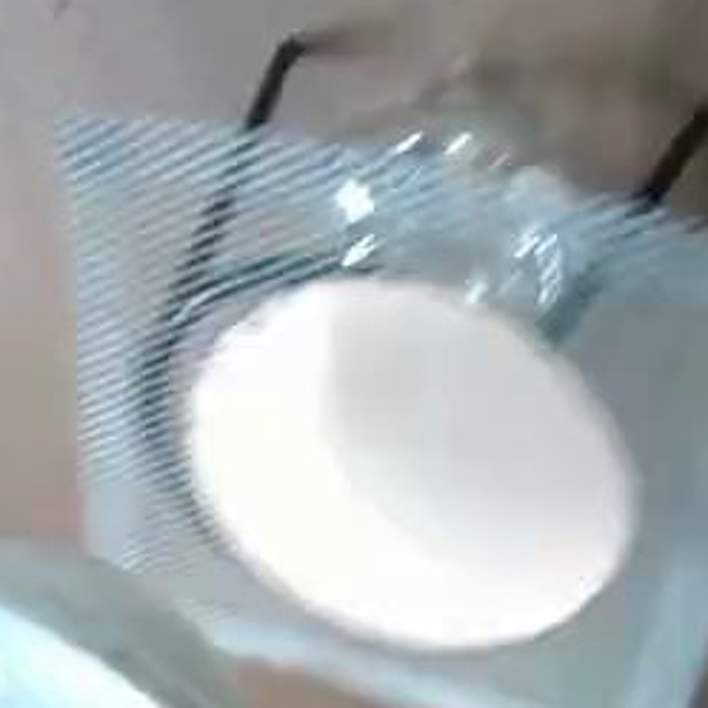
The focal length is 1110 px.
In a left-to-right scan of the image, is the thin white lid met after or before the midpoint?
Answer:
before
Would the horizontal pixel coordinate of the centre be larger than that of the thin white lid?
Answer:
yes
